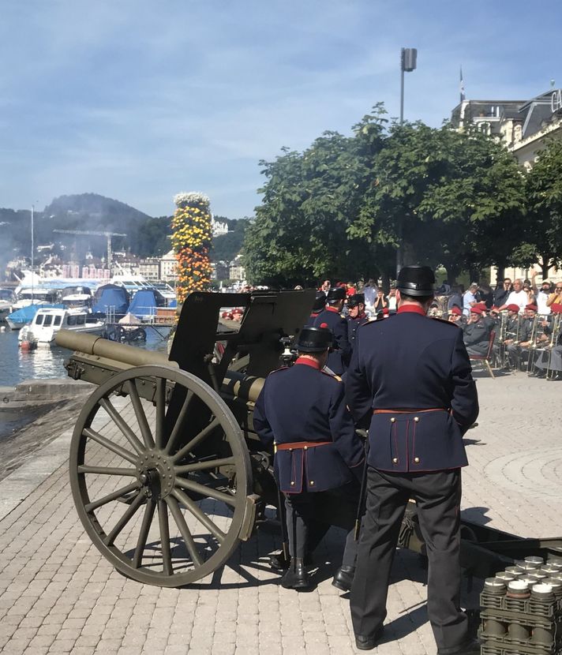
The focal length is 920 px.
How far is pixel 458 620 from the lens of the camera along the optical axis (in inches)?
179

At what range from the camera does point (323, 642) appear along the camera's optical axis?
16.0 feet

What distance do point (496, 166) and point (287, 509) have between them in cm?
2698

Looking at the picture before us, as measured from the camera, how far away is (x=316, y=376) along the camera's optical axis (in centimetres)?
562

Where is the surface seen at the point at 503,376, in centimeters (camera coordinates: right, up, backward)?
(428, -95, -1767)

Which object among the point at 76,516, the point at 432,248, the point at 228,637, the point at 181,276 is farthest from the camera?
the point at 432,248

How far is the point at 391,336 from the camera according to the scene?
15.6ft

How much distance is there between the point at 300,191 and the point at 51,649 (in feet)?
86.4

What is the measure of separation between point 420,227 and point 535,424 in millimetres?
18506

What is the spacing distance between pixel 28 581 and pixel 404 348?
2.97 m

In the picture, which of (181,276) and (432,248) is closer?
(181,276)

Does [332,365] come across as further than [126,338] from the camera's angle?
No

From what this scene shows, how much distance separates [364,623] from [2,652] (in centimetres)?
187

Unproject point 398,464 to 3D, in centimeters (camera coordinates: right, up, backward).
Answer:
(59, -69, -462)

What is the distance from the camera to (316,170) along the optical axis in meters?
30.1

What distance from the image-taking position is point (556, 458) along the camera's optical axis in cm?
959

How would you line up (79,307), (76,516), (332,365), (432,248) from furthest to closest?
(79,307) > (432,248) > (332,365) > (76,516)

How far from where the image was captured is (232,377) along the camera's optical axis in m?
6.53

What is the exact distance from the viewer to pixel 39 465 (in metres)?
9.77

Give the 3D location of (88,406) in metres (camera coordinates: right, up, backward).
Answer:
(-1.23, -0.50, -5.88)

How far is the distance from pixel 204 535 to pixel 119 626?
5.89 feet

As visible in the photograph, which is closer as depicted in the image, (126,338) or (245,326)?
(245,326)

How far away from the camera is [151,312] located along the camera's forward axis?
5922cm
